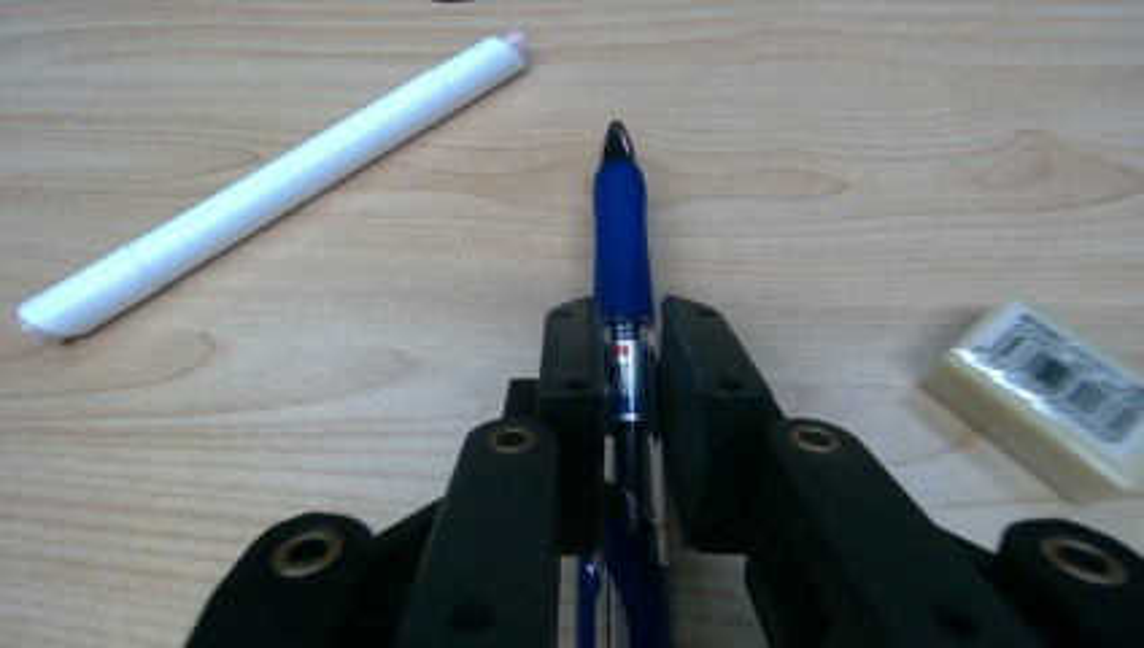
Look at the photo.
Q: camera to the blue pen at pixel column 619, row 214 distance pls
Roughly is fine. Write numbers in words.
A: Five inches.
Q: Figure out the length of the white pen at pixel column 276, row 176. Roughly is fine. Write numbers in words.
A: Six inches.
Q: What's the 3D distance the eraser at pixel column 1050, row 392 to the white pen at pixel column 276, row 176? Roughly is fine. Write numbers in words.
A: Seven inches.
Q: How far away from the viewer does the eraser at pixel column 1050, row 392 sit? Roughly is fine. Write numbers in words.
A: Four inches.
